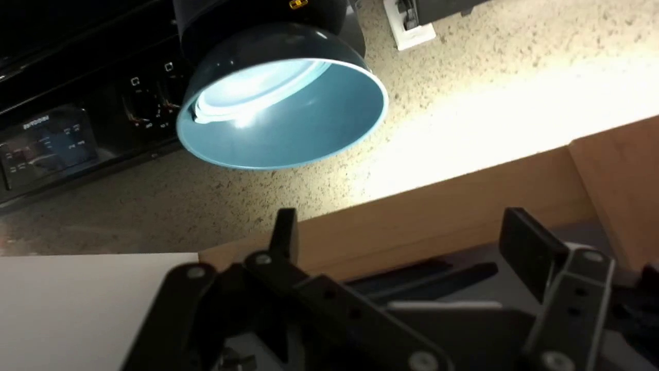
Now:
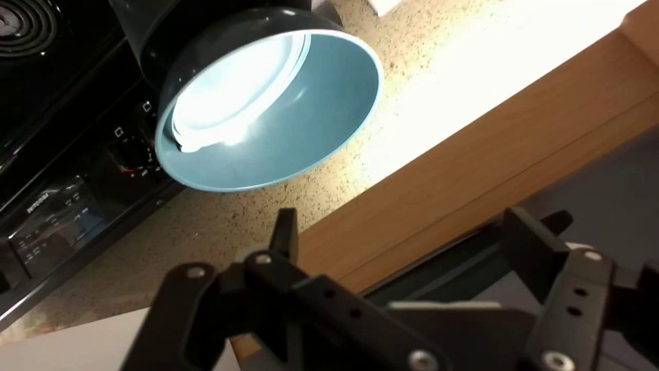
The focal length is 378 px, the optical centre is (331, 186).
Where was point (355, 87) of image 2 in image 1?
[360, 109]
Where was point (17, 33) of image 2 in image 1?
out of view
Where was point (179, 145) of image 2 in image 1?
[195, 116]
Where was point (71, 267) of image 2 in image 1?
[51, 190]
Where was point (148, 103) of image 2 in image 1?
[171, 64]
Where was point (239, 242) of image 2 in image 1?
[216, 211]
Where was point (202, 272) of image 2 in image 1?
on the gripper
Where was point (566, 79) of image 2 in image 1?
[520, 169]
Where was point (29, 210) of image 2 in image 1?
[25, 126]
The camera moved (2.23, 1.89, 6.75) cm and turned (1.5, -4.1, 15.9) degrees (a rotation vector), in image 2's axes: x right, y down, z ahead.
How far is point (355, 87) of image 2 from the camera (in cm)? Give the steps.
In image 1: (360, 109)
Lens distortion: small
Without the rotation = (360, 109) rotated by (-1.5, 4.1, -15.9) degrees = (366, 110)
Disparity in y = 110 - 87 = 23 px
Pixels from centre = 110 - 186 = -76 px
Depth = (focal length * move down - pixels from centre * move ahead) / disparity = (378 * 1.89 - (-76) * 6.75) / 23 = (714.42 - (-513)) / 23 = 1227.42 / 23 = 53.4 cm
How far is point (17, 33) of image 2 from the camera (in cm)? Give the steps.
In image 1: out of view, so can't triangulate
Estimated depth ≈ 59.1 cm
